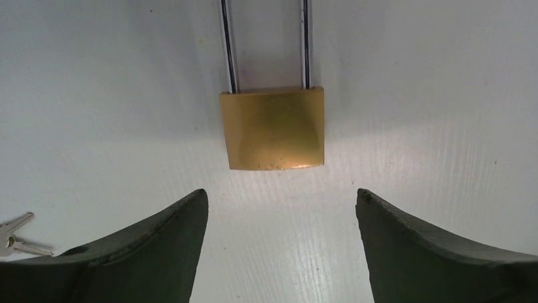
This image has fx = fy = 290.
Left or right of the claw is the silver key at column 15, row 245? Left.
In which direction and by how much should the end effector translate sideways to align with the brass padlock at column 272, row 117? 0.5 cm left.
